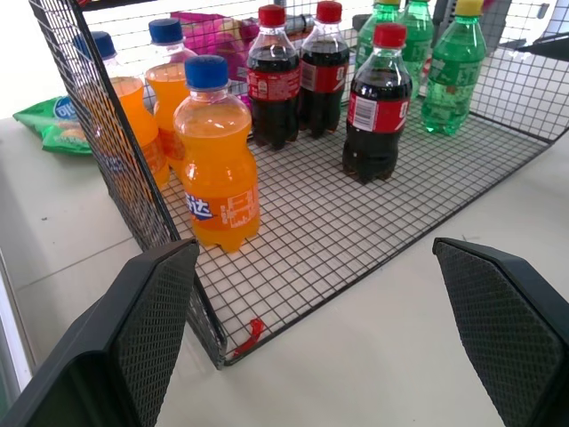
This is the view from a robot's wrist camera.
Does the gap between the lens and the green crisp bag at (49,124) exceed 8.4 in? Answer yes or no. yes
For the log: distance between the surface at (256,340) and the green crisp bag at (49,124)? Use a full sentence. Between the surface at (256,340) and the green crisp bag at (49,124), the distance is 15.6 in.
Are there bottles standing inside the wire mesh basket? Yes, several bottles are standing inside the wire mesh basket.
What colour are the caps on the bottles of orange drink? Blue
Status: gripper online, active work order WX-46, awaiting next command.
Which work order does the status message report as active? WX-46
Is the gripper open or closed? Open
